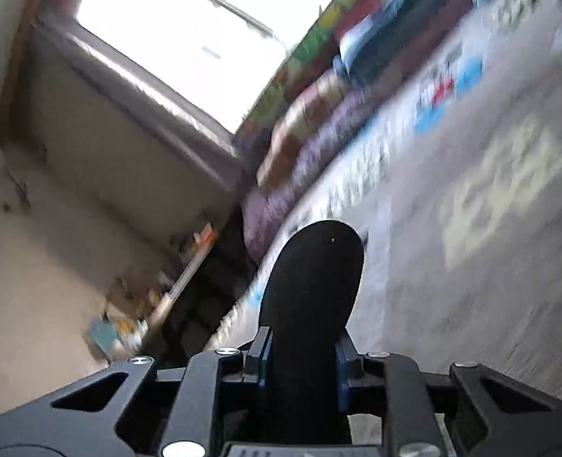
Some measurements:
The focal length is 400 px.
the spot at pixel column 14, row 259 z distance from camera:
1.81 meters
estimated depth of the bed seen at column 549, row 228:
0.23 meters
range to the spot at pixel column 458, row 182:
0.40 meters
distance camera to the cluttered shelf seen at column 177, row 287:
1.57 meters
